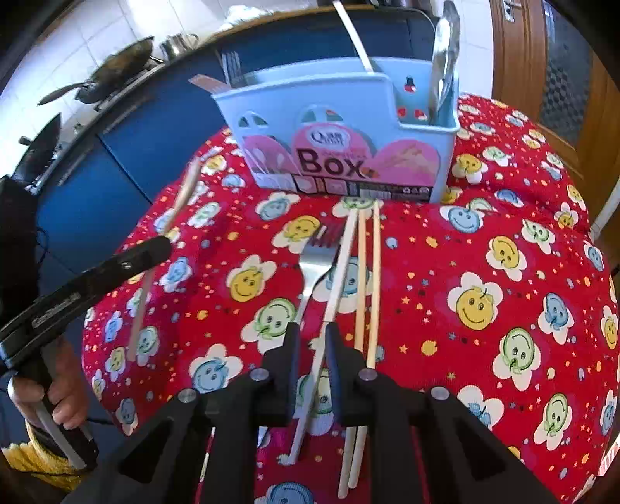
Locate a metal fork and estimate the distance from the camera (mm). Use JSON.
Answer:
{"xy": [316, 257], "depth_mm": 161}

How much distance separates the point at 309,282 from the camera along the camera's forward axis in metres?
0.16

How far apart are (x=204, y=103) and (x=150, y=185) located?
0.911 feet

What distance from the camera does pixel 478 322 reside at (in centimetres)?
11.5

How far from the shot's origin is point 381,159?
6.04 inches

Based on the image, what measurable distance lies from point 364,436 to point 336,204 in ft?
0.56

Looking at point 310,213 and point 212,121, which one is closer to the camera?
point 310,213

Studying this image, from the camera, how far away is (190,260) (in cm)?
20.3

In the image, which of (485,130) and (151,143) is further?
(151,143)

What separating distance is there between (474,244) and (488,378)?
0.306 ft

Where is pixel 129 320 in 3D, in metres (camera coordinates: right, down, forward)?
(-0.186, 0.053, 0.188)

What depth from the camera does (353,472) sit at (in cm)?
8.7

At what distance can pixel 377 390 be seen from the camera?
7.0 cm

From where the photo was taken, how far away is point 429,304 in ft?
0.43

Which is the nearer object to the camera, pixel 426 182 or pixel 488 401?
pixel 488 401

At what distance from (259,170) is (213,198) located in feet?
0.24

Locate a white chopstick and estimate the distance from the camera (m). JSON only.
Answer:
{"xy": [337, 271], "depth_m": 0.150}

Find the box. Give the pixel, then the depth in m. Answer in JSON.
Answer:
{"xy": [341, 128], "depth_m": 0.140}

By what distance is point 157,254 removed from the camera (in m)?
0.14

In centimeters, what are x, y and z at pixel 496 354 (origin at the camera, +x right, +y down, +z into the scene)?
(10.8, 5.0, 10.1)
